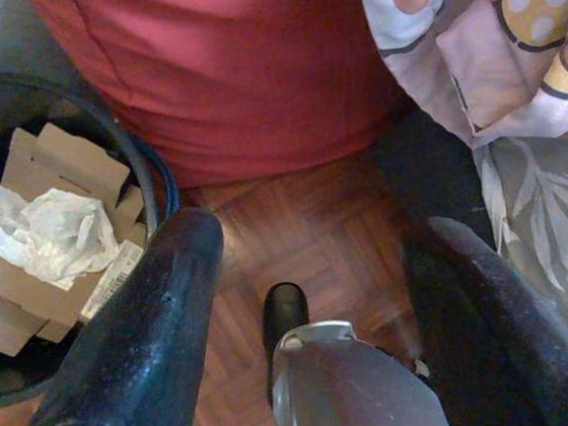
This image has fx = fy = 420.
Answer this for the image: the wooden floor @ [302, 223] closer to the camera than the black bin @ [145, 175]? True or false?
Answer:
False.
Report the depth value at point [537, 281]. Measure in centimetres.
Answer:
Around 42.1 cm.
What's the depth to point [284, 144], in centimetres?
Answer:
It's roughly 51.8 cm from the lens.
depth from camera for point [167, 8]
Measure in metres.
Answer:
Looks like 0.272 m.
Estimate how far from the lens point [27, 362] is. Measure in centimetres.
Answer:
I'd estimate 42.1 cm.
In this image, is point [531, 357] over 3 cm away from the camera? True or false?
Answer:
True.
